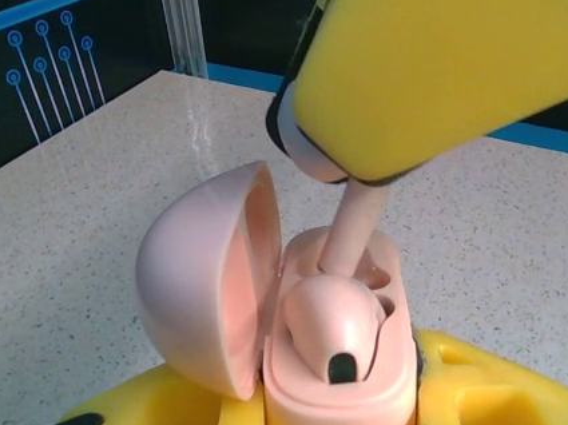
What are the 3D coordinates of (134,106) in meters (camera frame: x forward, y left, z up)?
(0.721, 0.202, 0.145)

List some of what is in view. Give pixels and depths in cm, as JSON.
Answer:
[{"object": "lid", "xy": [206, 279], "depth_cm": 6.1}, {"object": "case", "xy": [337, 418], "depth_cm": 6.1}]

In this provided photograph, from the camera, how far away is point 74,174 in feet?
1.970

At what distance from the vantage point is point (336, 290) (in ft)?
0.220

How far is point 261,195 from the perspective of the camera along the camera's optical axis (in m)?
0.083

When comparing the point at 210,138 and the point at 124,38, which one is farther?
the point at 124,38

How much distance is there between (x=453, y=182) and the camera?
1.800ft

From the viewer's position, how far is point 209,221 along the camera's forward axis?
69 millimetres

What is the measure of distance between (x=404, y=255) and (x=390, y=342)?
412 millimetres

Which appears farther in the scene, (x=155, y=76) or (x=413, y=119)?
(x=155, y=76)

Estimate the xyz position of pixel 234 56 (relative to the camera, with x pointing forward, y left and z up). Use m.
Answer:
(0.819, 0.077, 0.247)

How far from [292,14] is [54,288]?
47.7cm

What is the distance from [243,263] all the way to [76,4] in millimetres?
683

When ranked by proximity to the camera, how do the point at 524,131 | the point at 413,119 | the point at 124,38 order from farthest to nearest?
the point at 124,38 → the point at 524,131 → the point at 413,119

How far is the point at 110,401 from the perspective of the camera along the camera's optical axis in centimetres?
6.8

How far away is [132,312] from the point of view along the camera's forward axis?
17.34 inches

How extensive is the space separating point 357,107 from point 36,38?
659 mm

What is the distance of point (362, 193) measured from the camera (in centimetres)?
7.0
